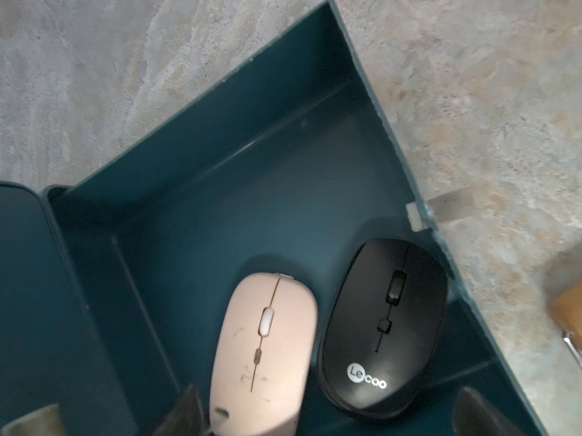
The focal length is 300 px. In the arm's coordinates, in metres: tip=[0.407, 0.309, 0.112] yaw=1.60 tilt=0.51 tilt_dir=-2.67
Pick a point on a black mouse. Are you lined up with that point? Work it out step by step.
Black mouse: pixel (381, 337)
Going straight down, the gripper lands at: (366, 339)
Offset right in the picture ≈ 0.008 m
Offset up in the picture ≈ 0.001 m
Picture right, in the arm's axes = (cos(yaw), sin(yaw)) = (cos(1.60), sin(1.60)) = (-0.029, 1.000)
Picture up, in the arm's axes = (-sin(yaw), cos(yaw)) = (-1.000, -0.029)
Move = offset right × picture right + offset up × picture up = 0.008 × (-0.029, 1.000) + 0.001 × (-1.000, -0.029) = (-0.001, 0.008) m
Goal = tip + move = (0.407, 0.309) + (-0.001, 0.008) = (0.406, 0.317) m
Length of the move = √((-0.001)² + 0.008²) = 0.008 m
Lined up (within 0.02 m)? 0.008 < 0.02, so yes
